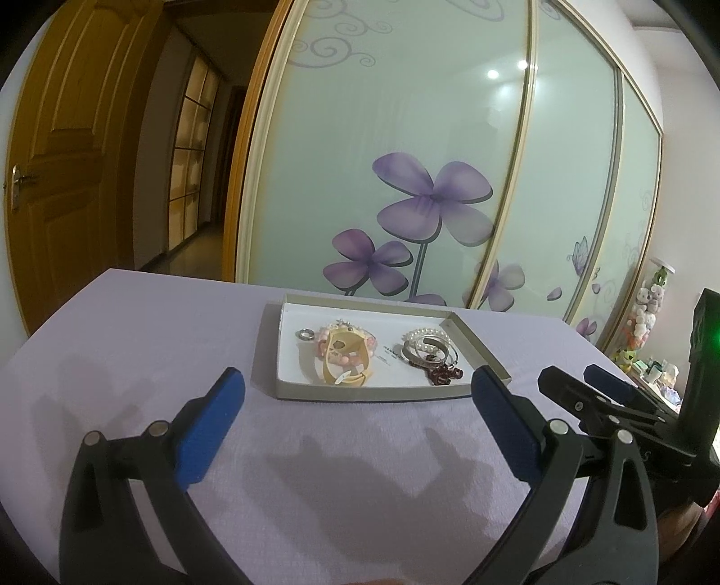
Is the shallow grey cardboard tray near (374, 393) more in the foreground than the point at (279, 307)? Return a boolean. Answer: true
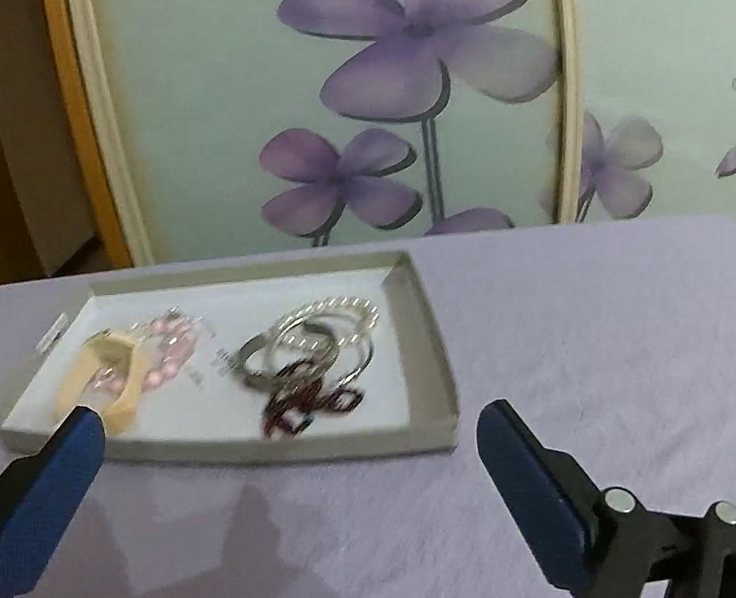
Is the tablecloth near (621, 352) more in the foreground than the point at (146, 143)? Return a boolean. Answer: true
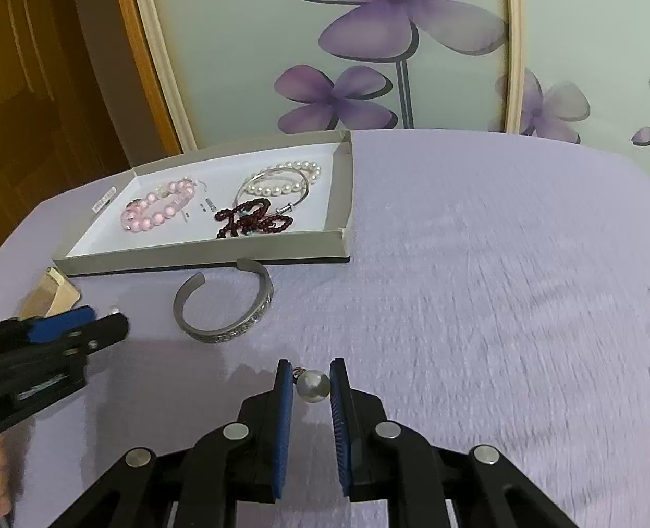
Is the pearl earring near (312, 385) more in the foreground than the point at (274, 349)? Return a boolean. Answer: true
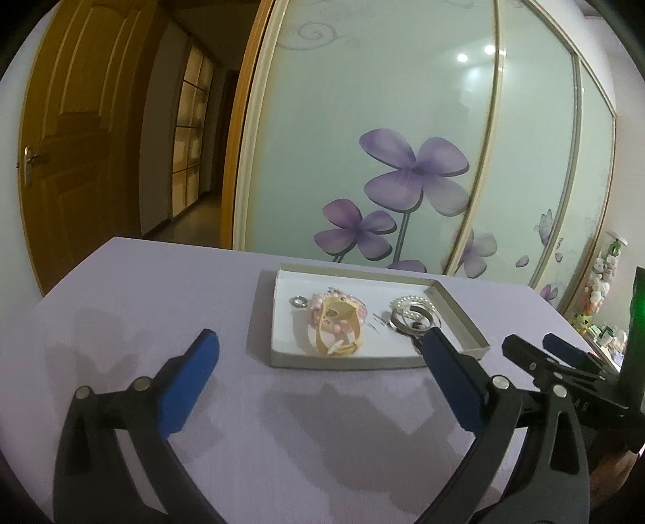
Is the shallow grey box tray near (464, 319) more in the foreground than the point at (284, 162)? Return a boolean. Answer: true
